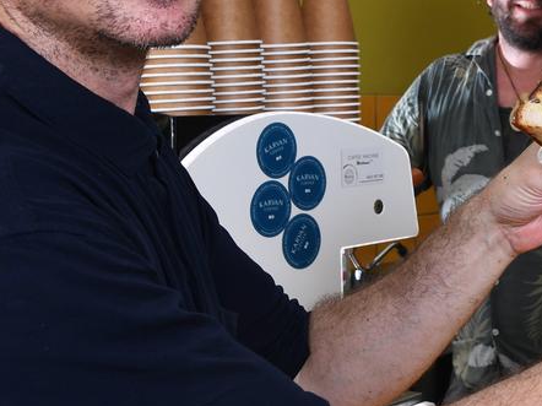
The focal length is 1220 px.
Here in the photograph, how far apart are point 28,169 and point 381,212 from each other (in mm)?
1026

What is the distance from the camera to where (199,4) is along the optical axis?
3.56 ft

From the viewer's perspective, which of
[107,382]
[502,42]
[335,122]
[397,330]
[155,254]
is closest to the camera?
[107,382]

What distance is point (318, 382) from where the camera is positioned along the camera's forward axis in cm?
140

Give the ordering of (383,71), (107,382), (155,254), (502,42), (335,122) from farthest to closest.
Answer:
1. (383,71)
2. (502,42)
3. (335,122)
4. (155,254)
5. (107,382)

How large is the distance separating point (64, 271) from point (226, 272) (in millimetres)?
538

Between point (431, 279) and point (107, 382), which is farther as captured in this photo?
point (431, 279)

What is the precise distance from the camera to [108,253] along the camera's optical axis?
0.85 meters

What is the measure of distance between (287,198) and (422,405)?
42cm

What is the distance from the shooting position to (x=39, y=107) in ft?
3.17

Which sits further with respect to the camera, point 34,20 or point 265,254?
point 265,254

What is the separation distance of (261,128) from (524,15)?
1.35m

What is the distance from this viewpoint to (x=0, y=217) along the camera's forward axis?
2.63 feet

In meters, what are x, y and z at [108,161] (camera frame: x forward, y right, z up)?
(1.01, -0.13, 0.03)

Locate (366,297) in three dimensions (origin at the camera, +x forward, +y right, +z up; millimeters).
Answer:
(1429, 111, -109)

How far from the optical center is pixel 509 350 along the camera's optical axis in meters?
2.76

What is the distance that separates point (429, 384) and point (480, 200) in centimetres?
185

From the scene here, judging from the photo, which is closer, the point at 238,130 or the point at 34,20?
the point at 34,20

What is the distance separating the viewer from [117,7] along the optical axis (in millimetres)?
1008

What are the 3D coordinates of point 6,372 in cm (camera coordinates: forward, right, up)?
(78, -16, -10)

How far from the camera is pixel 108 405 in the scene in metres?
0.81

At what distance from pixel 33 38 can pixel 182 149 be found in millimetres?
1011

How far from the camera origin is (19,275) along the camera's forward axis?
2.60 ft
